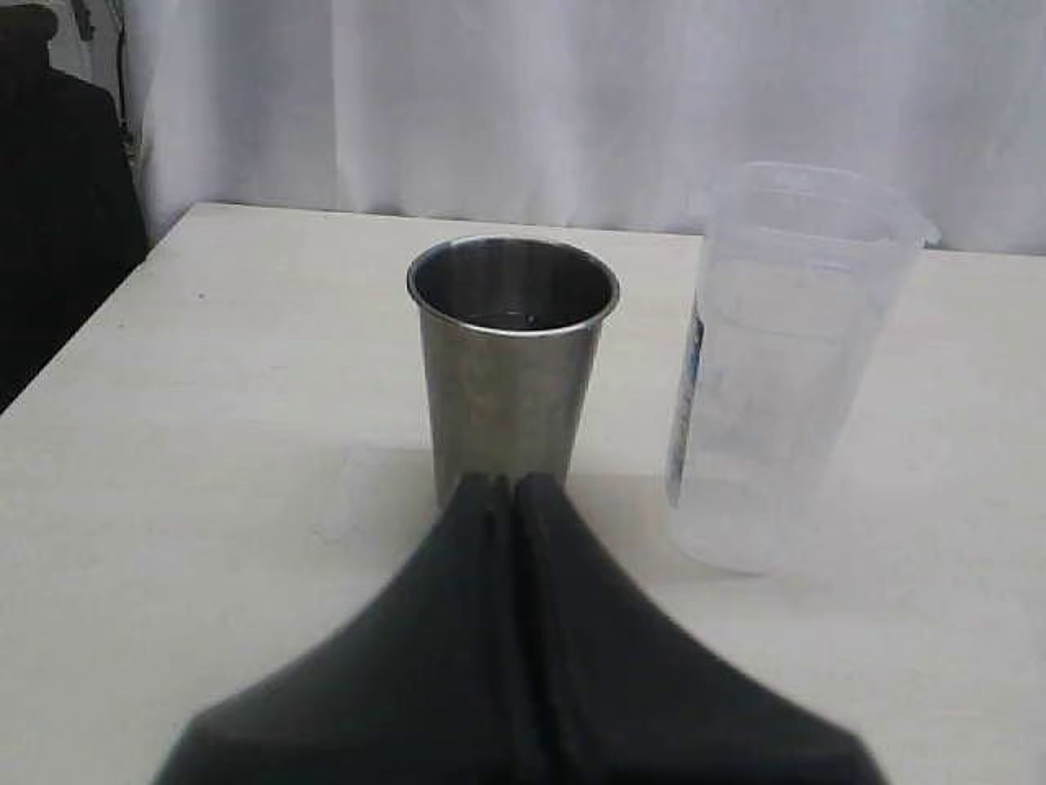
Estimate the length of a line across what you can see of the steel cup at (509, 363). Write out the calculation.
Actual span ≈ 7.3 cm
Edge pixels: (424, 375), (596, 351)
Apparent span = √((596 - 424)² + (375 - 351)²) = 174 px
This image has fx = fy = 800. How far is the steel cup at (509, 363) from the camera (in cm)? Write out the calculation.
Depth = focal length · actual span / apparent span = 800 · 7.3 / 174 = 33.6 cm
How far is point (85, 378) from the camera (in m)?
0.465
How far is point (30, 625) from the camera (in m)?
0.322
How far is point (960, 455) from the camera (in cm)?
44.3
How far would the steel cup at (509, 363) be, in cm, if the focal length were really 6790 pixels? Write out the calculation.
Depth = focal length · actual span / apparent span = 6790 · 7.3 / 174 = 284.9 cm
